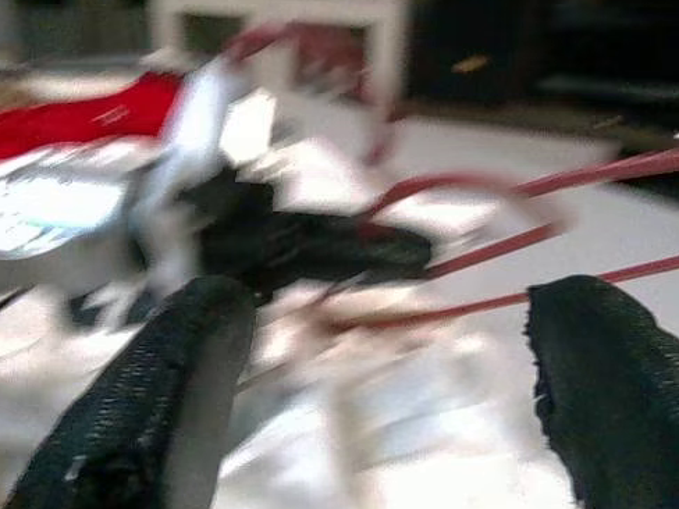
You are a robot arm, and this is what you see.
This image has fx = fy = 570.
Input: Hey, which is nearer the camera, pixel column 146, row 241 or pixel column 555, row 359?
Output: pixel column 555, row 359
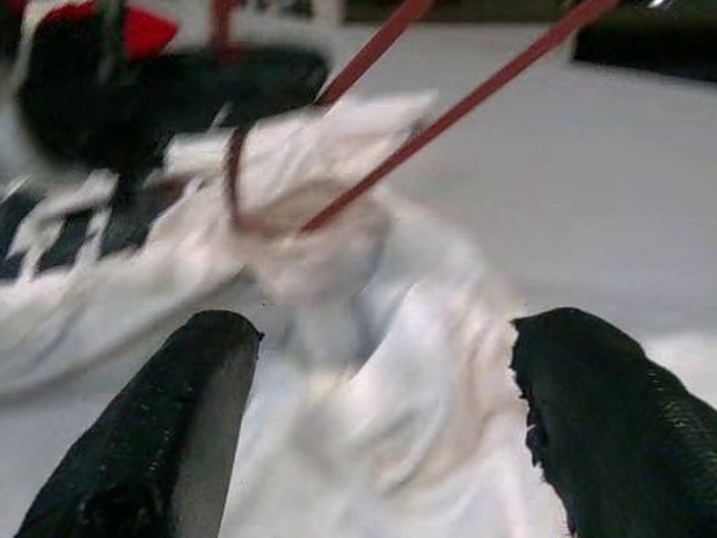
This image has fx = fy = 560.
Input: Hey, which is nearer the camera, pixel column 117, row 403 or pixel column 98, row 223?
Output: pixel column 117, row 403
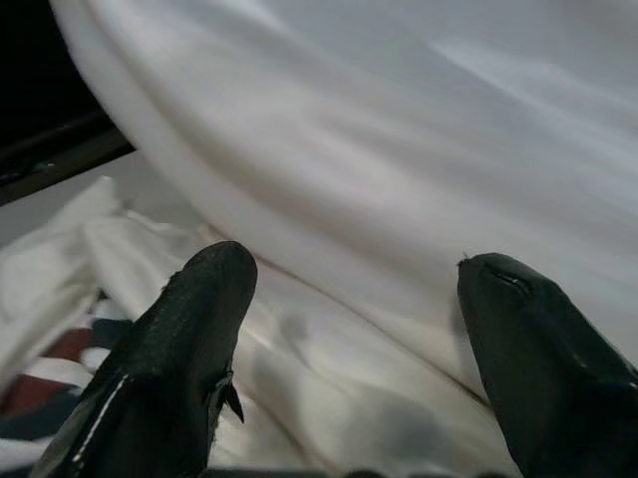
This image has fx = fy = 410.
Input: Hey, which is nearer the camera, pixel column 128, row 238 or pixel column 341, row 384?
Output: pixel column 341, row 384
